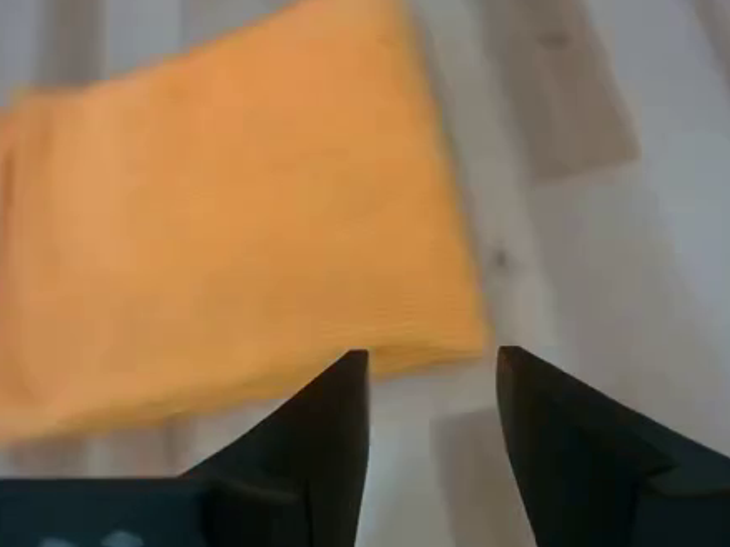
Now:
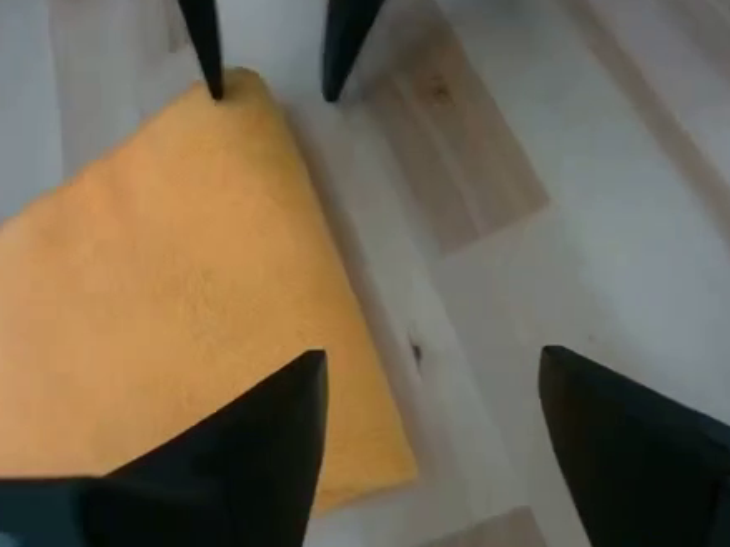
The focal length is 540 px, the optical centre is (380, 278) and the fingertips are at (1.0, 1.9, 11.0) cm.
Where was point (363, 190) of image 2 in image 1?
[471, 112]
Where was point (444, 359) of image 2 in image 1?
[523, 269]
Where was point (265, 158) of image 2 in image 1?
[396, 64]
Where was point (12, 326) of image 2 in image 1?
[130, 169]
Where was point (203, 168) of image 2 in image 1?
[333, 62]
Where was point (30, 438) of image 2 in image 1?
[142, 267]
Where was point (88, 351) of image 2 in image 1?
[204, 203]
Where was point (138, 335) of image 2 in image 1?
[252, 197]
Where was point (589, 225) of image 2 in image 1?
[668, 183]
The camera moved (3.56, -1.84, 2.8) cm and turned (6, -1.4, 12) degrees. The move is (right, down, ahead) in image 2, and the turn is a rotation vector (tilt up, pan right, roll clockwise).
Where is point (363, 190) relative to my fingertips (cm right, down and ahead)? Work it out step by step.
Same point in image 1: (471, 112)
Lens distortion: small
Without the rotation = (471, 112) rotated by (-6, 1.4, -12) degrees = (452, 155)
Disparity in x = 452 - 363 = 89 px
Pixels from centre = 452 - 380 = 72 px
Depth = (focal length * move right - pixels from centre * move ahead) / disparity = (540 * 3.56 - 72 * 2.8) / 89 = (1922.4 - 201.6) / 89 = 1720.8 / 89 = 19.3 cm
Right of the camera = (x - centre x) * depth / focal length = (363 - 380) * 19.3 / 540 = -0.6 cm
Down from the camera = (y - centre y) * depth / focal length = (190 - 278) * 19.3 / 540 = -3.1 cm
Offset = (right, down, depth) - fingertips = (-0.6, -3.1, 19.3) - (1.0, 1.9, 11.0) = (-1.6, -5.0, 8.3) cm
Would the fingertips close on that exact spot? no
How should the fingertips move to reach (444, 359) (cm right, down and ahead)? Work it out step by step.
Same point in image 1: (523, 269)
Lens distortion: small
Without the rotation = (523, 269) rotated by (-6, 1.4, -12) degrees = (538, 294)
Disparity in x = 538 - 444 = 94 px
Pixels from centre = 538 - 380 = 158 px
Depth = (focal length * move right - pixels from centre * move ahead) / disparity = (540 * 3.56 - 158 * 2.8) / 94 = (1922.4 - 442.4) / 94 = 1480 / 94 = 15.7 cm
Right of the camera = (x - centre x) * depth / focal length = (444 - 380) * 15.7 / 540 = 1.9 cm
Down from the camera = (y - centre y) * depth / focal length = (359 - 278) * 15.7 / 540 = 2.4 cm
Offset = (right, down, depth) - fingertips = (1.9, 2.4, 15.7) - (1.0, 1.9, 11.0) = (0.9, 0.5, 4.7) cm
Would the fingertips close on that exact spot? no
